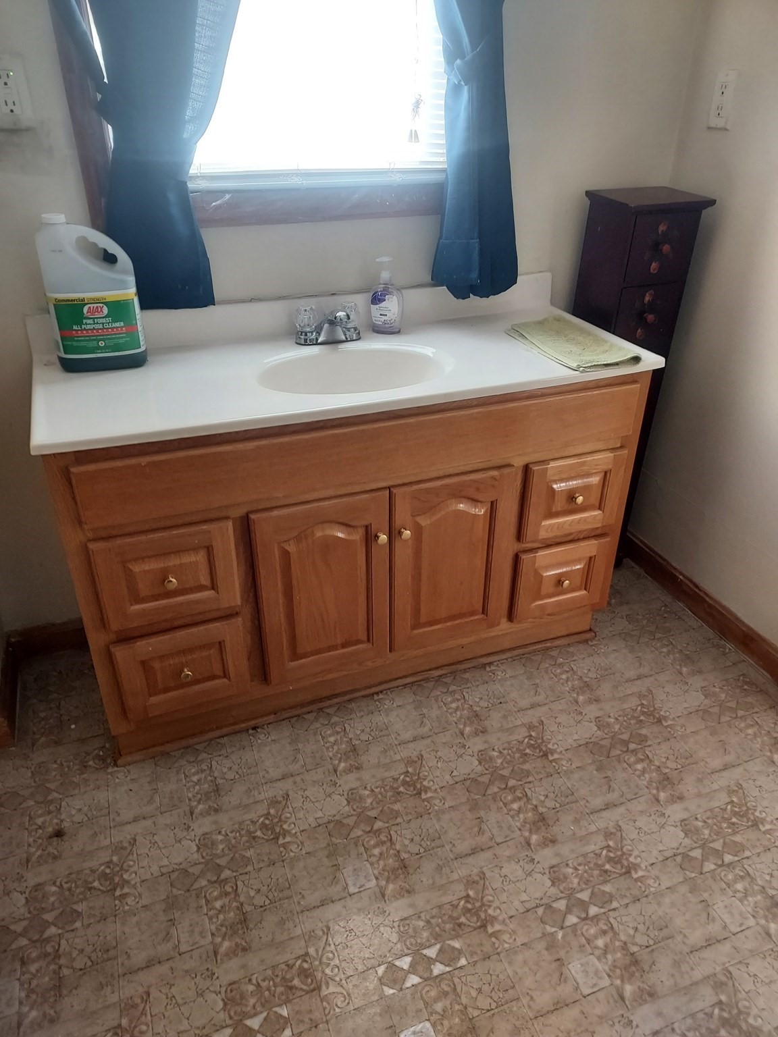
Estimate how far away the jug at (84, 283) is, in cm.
138.4
